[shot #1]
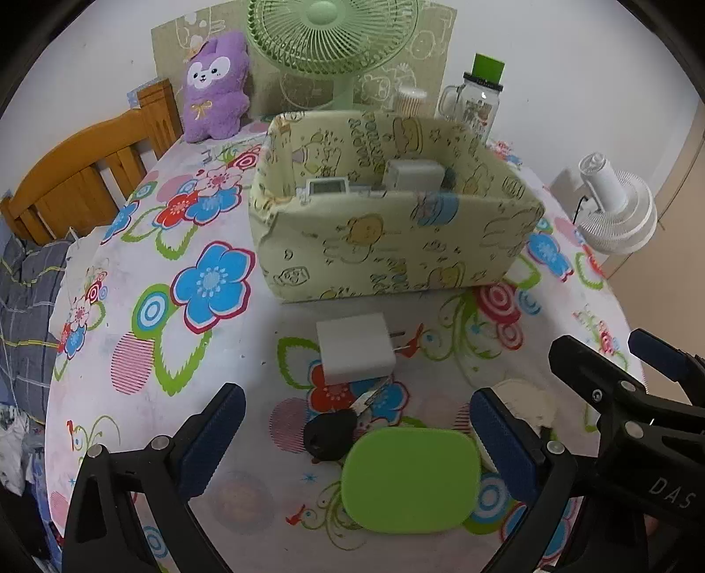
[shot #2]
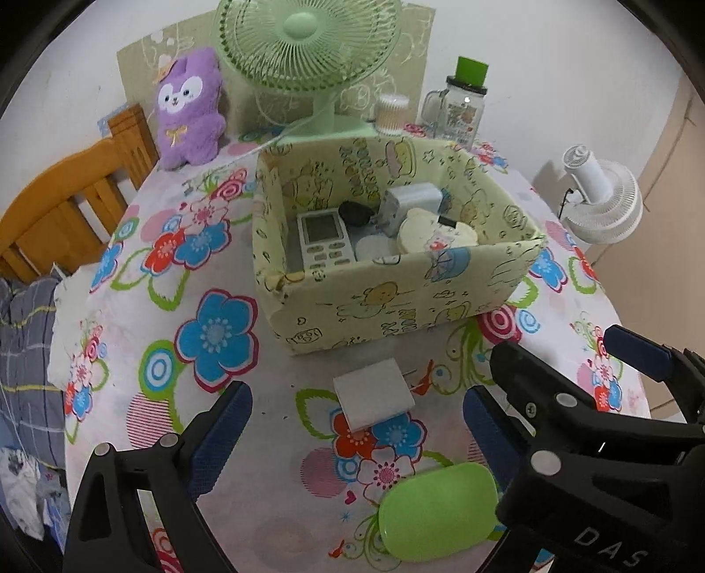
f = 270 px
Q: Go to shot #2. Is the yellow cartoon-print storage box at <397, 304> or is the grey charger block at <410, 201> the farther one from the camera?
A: It's the grey charger block.
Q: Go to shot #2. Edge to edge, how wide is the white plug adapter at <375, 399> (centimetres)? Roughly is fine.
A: The white plug adapter at <375, 399>: about 5 centimetres.
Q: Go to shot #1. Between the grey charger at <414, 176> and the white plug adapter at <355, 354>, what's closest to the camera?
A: The nearer one is the white plug adapter.
